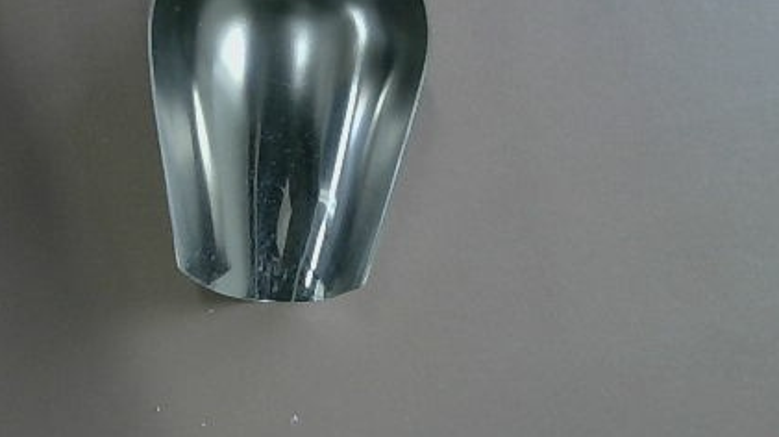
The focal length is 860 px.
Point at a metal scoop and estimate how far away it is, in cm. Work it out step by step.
Position in the image: (289, 19)
Edges: (150, 37), (426, 37)
Size in the image = 426 - 150 = 276 px
Real size: about 9.5 cm
Distance = focal length * real size / size in the image = 860 * 9.5 / 276 = 29.6 cm
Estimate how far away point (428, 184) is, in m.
0.339
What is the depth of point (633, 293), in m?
0.344
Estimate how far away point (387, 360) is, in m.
0.339
